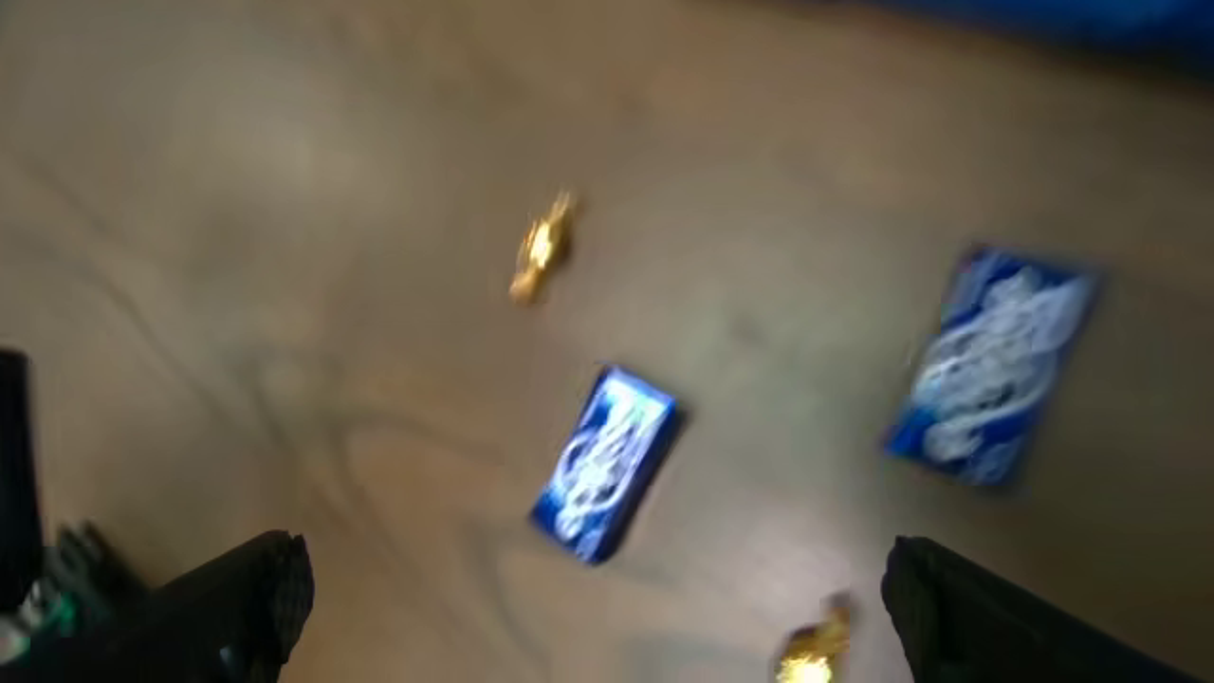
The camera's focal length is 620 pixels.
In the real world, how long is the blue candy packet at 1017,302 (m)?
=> approximately 0.075 meters
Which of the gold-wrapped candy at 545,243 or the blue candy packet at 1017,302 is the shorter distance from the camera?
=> the blue candy packet
